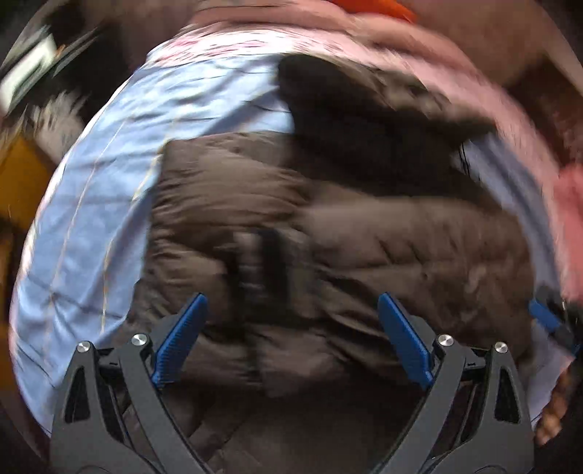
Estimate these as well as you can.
Compute the depth of the spot at <216, 225> in camera coordinates. I need it in millimetres. Roughly is fine.
Answer: 182
Compute the depth of the spot at <415, 111> in camera coordinates. I need it in millimetres. Roughly is fine.
Answer: 214
Compute the depth of the spot at <180, 78> in camera coordinates. I need it in millimetres. Roughly is fine.
Answer: 386
Compute the depth of the spot at <121, 136> in camera coordinates. I need it in millimetres. Roughly is fine.
Answer: 310
Compute the depth of the spot at <194, 153> in camera coordinates. I need it in millimetres. Roughly is fine.
Answer: 226
Compute the depth of the spot at <155, 148> in camera coordinates. I need it in millimetres. Roughly is fine.
Answer: 293
Can you measure the spot at <180, 78> to the spot at <194, 153>? I need it in millimetres. Roughly is fine.
Answer: 352
Guess how far the spot at <332, 125> is from the lens. I need it in millimetres. Roughly is fine.
Answer: 254
